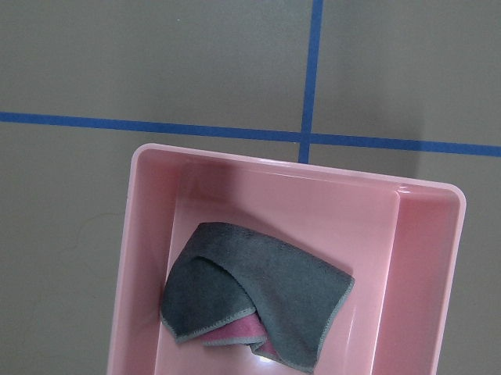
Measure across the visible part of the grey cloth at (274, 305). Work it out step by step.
Physical span ≈ 16.9 cm
Edge pixels: (171, 270), (330, 325)
Span in the image = √((330 - 171)² + (325 - 270)²) = 168 px
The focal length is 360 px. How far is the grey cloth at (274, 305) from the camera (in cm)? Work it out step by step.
Depth = focal length · physical span / span in the image = 360 · 16.9 / 168 = 36.2 cm
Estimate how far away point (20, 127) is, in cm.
38.1
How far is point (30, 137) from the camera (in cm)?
38.1
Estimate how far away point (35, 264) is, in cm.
38.8
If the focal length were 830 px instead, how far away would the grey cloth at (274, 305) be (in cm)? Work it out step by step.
Depth = focal length · physical span / span in the image = 830 · 16.9 / 168 = 83.5 cm
